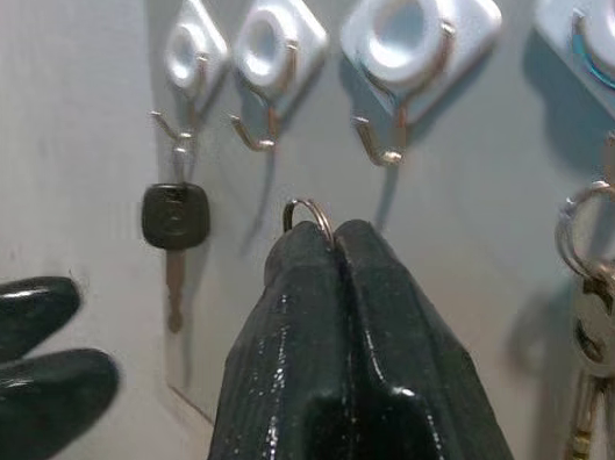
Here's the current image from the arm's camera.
does the spot at [602, 177] sit closer to the lens than the free hook at pixel [388, 157] does yes
When you look at this picture and think about how far things are from the camera, which would you say is nearer, the spot at [272, 64] or the spot at [505, 451]? Tell me briefly. The spot at [505, 451] is the nearer one.
How far back from the lens is the spot at [305, 108]? Roughly is fine. Tell me briefly. That's 0.17m.
what is distance of the spot at [35, 453] to the camera
Roughly is fine. Tell me briefly. Maybe 0.11m.
Range to the spot at [420, 198]? Roughly is fine. Tell me briefly. 0.14m from the camera.
How far is the spot at [173, 98] from me, looking through this camera? Roughly is fine. Tell me briefly. It's about 0.24m away.
